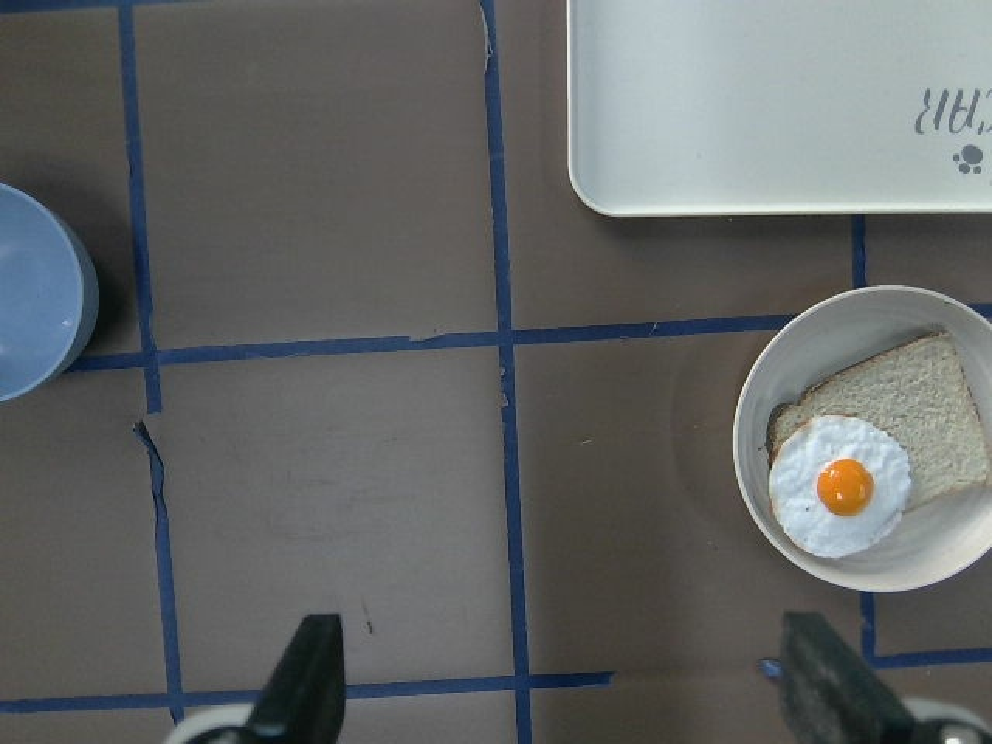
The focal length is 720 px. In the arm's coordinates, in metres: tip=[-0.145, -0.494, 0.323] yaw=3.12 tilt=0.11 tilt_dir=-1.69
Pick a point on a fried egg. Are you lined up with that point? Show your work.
Fried egg: at (839, 479)
Spot straight below the gripper: (518, 456)
Error right in the image ≈ 0.203 m
Error up in the image ≈ -0.016 m
Image right, in the arm's axes = (cos(yaw), sin(yaw)) = (cos(3.12), sin(3.12)) = (-1.000, 0.022)
Image up, in the arm's axes = (-sin(yaw), cos(yaw)) = (-0.022, -1.000)
Move = error right · image right + error up · image up = 0.203 · (-1.000, 0.022) + (-0.016) · (-0.022, -1.000) = (-0.203, 0.020) m
Target = tip + move = (-0.145, -0.494) + (-0.203, 0.020) = (-0.348, -0.474) m
Distance to move = √((-0.203)² + 0.020²) = 0.204 m
Lined up (within 0.02 m)? 0.204 ≥ 0.02, so no
